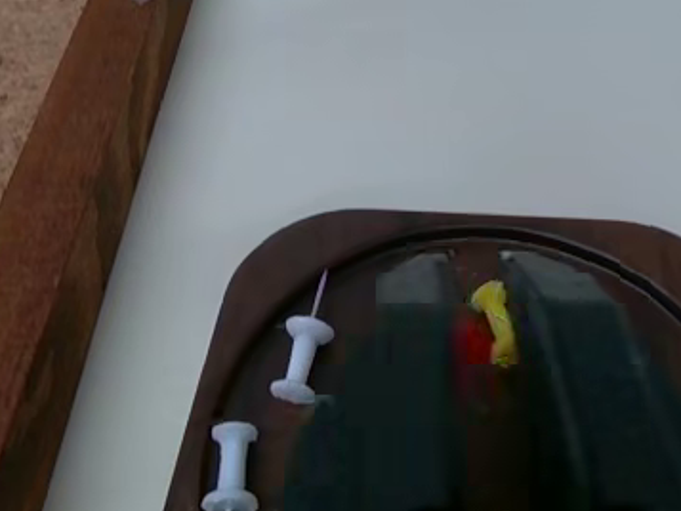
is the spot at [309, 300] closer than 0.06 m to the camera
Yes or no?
no
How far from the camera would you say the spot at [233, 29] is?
approximately 0.194 m
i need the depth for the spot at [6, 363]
approximately 0.128 m
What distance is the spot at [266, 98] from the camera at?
approximately 0.178 m
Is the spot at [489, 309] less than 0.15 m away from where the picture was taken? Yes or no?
yes
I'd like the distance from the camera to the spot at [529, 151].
approximately 0.161 m
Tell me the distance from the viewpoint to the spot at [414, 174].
approximately 0.160 m
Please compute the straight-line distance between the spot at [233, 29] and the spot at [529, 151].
approximately 0.084 m
